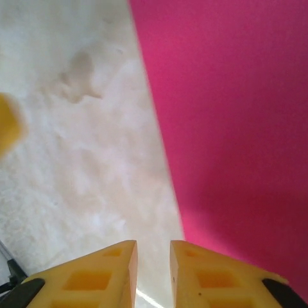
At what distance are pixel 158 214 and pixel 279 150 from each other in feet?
0.223

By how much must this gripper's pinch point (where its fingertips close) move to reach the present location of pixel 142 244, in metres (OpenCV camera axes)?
(-0.007, 0.015, 0.049)

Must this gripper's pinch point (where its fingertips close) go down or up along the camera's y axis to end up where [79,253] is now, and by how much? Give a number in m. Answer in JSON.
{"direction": "down", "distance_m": 0.049}

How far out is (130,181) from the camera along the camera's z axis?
135 mm

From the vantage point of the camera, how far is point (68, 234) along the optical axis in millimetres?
219

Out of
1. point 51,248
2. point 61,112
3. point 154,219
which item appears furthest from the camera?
point 51,248

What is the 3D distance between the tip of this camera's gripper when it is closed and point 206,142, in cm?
4.5

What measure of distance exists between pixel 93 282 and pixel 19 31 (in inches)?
7.47

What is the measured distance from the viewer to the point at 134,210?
139 millimetres

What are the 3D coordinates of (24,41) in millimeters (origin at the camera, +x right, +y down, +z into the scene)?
(-94, -82, 182)

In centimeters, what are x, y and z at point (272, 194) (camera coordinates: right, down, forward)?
(3.8, 1.3, 8.2)

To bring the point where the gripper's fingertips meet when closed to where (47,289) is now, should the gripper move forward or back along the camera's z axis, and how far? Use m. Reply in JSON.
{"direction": "back", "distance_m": 0.034}

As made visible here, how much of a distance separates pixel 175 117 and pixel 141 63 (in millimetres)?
29

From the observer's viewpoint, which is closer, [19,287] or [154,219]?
[19,287]

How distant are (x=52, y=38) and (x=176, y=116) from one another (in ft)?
0.344

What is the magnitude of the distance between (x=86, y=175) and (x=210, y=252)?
110 mm

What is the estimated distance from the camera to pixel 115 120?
130 millimetres

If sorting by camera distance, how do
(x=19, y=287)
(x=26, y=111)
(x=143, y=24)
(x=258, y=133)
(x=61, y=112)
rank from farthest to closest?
(x=26, y=111)
(x=61, y=112)
(x=143, y=24)
(x=258, y=133)
(x=19, y=287)

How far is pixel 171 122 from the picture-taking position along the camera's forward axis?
0.104m

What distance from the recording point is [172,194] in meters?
0.115

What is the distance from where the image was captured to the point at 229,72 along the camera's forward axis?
3.21 inches

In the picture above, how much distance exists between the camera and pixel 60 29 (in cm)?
14.4

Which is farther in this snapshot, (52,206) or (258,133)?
(52,206)

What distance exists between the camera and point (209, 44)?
8.4 cm

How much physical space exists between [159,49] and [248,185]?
6.1cm

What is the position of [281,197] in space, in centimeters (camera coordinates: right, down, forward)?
(4.1, 1.4, 8.0)

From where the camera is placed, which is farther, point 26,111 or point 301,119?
point 26,111
